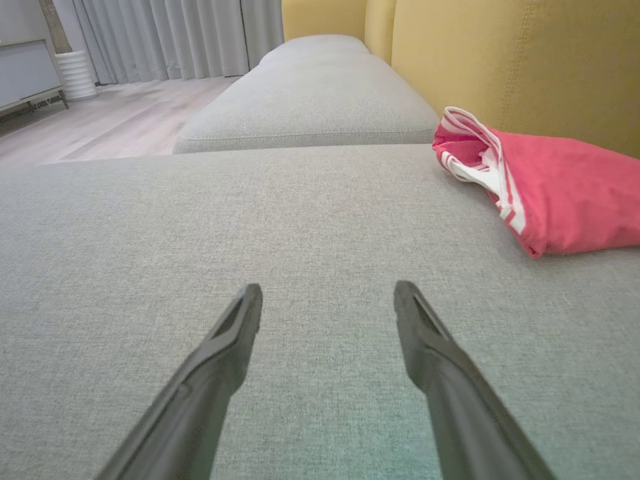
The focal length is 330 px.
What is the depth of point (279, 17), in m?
3.128
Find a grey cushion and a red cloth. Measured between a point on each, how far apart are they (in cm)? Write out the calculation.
Grey cushion: pixel (327, 101), depth ≈ 68.2 cm
Red cloth: pixel (585, 199), depth ≈ 22.8 cm
Offset in the image plane ≈ 34.7 cm
Depth offset = 68.2 − 22.8 = 45.4 cm
Distance = √(offset in the image plane² + depth offset²) = √(34.7² + 45.4²) = 57.1 cm
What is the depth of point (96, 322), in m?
0.191
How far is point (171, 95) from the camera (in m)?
2.765
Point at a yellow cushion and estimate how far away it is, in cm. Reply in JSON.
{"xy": [558, 67], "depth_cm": 47.3}
